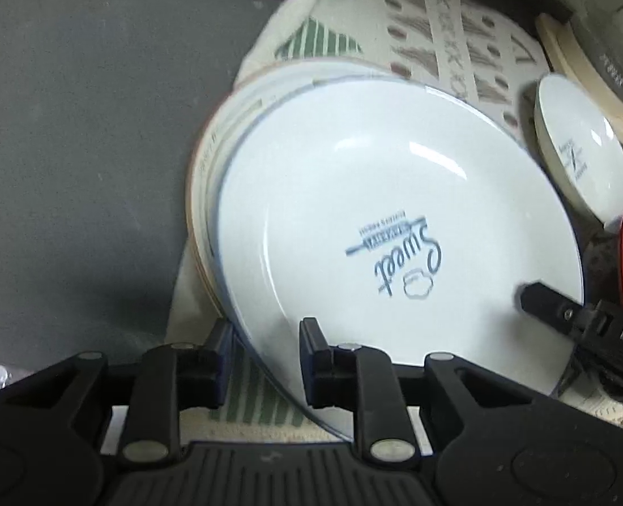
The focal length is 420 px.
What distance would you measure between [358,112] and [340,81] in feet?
0.063

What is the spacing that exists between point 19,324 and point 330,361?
161 millimetres

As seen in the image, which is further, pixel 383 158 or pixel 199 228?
pixel 383 158

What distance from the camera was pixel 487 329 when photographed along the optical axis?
0.211 metres

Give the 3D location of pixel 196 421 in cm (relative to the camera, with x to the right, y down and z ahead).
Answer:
(-5.5, 8.4, 19.1)

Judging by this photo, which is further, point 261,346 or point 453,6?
point 453,6

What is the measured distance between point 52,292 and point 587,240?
1.338 ft

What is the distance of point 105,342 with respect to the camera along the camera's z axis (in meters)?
0.187

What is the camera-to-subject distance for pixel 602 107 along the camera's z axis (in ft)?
1.330

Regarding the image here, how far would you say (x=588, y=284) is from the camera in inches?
10.72

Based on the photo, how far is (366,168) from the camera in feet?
0.721

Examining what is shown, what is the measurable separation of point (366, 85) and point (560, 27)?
1.458ft

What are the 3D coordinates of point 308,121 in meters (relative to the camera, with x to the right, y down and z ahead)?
(-0.001, -0.066, 0.205)

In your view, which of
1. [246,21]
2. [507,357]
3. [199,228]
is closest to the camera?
[199,228]

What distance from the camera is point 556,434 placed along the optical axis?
0.204 feet

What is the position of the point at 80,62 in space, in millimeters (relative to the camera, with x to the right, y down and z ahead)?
(-145, -121, 219)

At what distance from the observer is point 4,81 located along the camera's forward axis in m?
0.196

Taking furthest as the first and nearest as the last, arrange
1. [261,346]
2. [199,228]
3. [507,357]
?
1. [507,357]
2. [199,228]
3. [261,346]

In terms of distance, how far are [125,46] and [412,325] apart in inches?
9.63

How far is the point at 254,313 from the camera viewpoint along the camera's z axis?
0.540ft

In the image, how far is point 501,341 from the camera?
20.7 centimetres

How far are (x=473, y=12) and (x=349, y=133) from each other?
1.026 ft

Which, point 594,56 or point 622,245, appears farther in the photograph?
point 594,56
